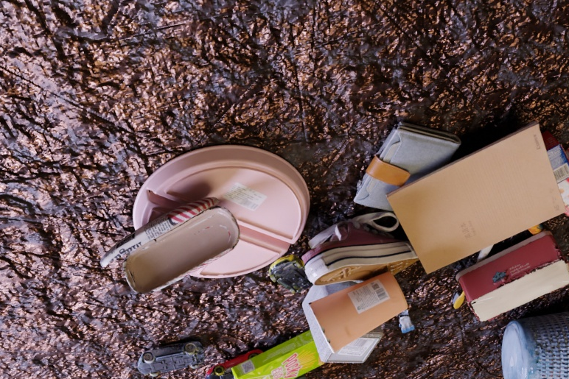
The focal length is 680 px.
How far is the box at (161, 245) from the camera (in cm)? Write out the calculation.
Edges: (103, 267), (223, 207)
Physical size ≈ 16.0 cm
Size in pixels = √((223 − 103)² + (267 − 207)²) = 134 px
Distance = focal length × physical size ÷ size in pixels = 680 × 16.0 ÷ 134 = 81.2 cm
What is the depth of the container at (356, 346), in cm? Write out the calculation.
Edges: (344, 281), (344, 363)
Physical size ≈ 12.6 cm
Size in pixels = 363 − 281 = 82 px
Distance = focal length × physical size ÷ size in pixels = 680 × 12.6 ÷ 82 = 104.5 cm
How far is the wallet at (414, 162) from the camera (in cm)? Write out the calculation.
Edges: (431, 128), (377, 209)
Physical size ≈ 12.8 cm
Size in pixels = √((431 − 377)² + (209 − 128)²) = 97 px
Distance = focal length × physical size ÷ size in pixels = 680 × 12.8 ÷ 97 = 89.7 cm
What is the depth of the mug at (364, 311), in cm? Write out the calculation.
Edges: (321, 327), (400, 287)
Physical size ≈ 12.3 cm
Size in pixels = √((400 − 321)² + (327 − 287)²) = 89 px
Distance = focal length × physical size ÷ size in pixels = 680 × 12.3 ÷ 89 = 94.0 cm
